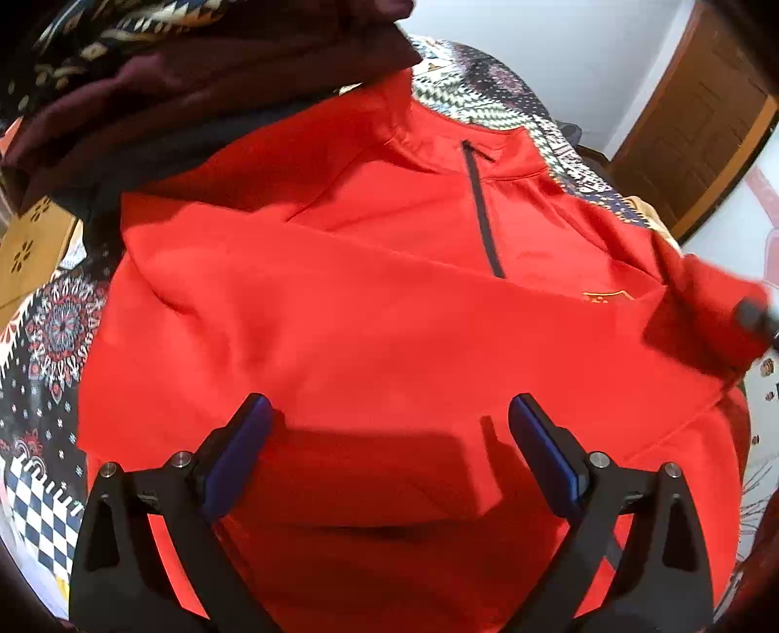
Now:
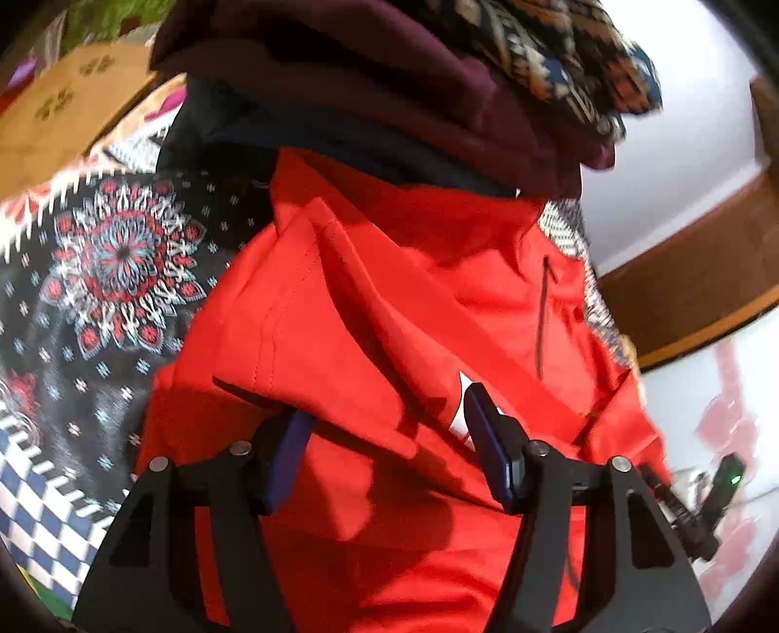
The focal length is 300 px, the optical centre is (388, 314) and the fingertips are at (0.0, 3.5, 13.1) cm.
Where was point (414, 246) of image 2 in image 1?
[267, 203]
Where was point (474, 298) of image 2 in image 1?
[366, 218]
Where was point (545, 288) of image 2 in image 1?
[475, 173]
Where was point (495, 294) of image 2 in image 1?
[398, 204]
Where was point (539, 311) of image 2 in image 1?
[476, 201]
